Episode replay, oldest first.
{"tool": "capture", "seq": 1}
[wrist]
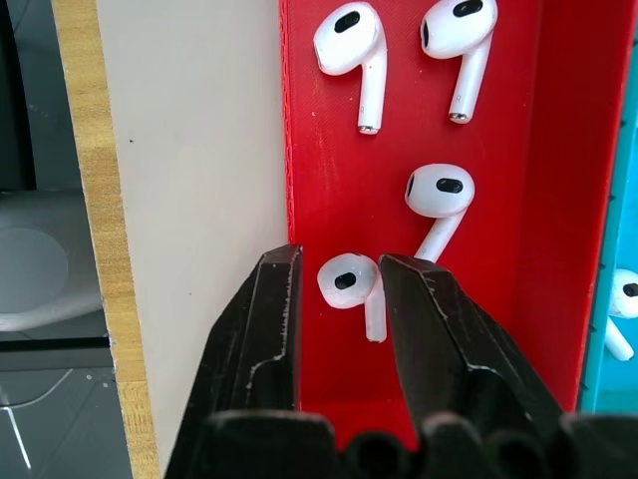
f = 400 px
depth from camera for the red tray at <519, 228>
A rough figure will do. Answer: 118 mm.
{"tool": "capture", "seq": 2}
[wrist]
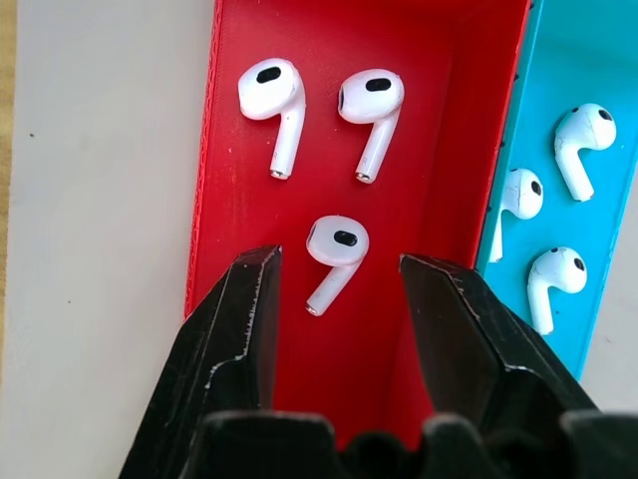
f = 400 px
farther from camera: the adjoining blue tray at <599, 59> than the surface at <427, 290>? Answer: Yes.
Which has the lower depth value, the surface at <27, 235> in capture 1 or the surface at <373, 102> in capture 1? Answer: The surface at <373, 102> in capture 1.
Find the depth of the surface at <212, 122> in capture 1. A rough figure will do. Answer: 112 mm.
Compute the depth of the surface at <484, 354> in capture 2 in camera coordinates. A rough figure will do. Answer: 65 mm.
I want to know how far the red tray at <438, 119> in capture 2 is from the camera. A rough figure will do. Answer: 121 mm.
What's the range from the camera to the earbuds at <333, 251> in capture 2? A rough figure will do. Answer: 112 mm.
